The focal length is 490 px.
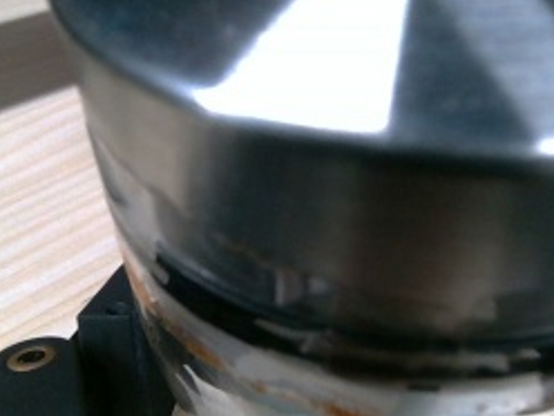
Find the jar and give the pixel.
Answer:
(365, 177)

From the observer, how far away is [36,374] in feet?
0.21

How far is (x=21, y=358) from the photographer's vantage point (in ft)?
0.23

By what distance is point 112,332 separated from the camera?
7.5 cm

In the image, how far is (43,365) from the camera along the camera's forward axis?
67 millimetres
